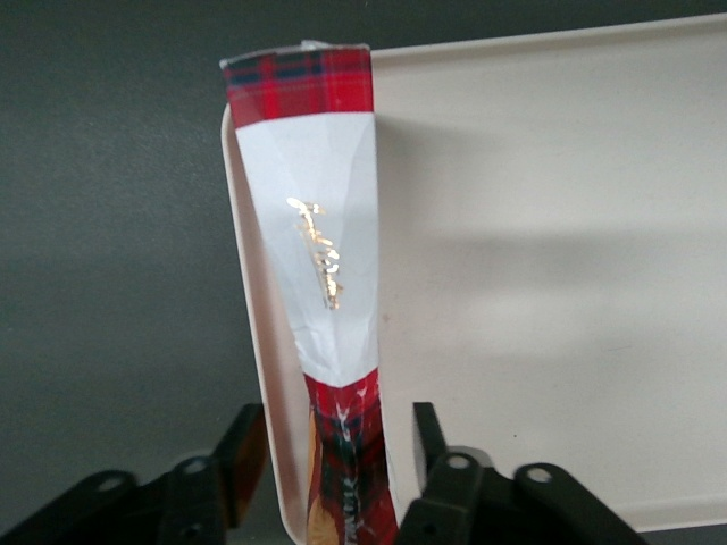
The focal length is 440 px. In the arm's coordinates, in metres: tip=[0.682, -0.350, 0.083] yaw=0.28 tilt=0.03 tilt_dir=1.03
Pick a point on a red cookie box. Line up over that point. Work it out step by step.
Red cookie box: pixel (318, 261)
Where the gripper would land: (334, 419)
Offset right in the image ≈ -0.001 m
Offset up in the image ≈ 0.063 m
Image right, in the arm's axes = (cos(yaw), sin(yaw)) = (cos(0.28), sin(0.28)) = (0.961, 0.276)
Image up, in the arm's axes = (-sin(yaw), cos(yaw)) = (-0.276, 0.961)
Move = offset right × image right + offset up × image up = -0.001 × (0.961, 0.276) + 0.063 × (-0.276, 0.961) = (-0.018, 0.060) m
New position = tip + move = (0.682, -0.350) + (-0.018, 0.060) = (0.664, -0.290) m
Distance to move = √((-0.018)² + 0.060²) = 0.063 m
Lined up before moving (within 0.02 m)? 0.063 ≥ 0.02, so no
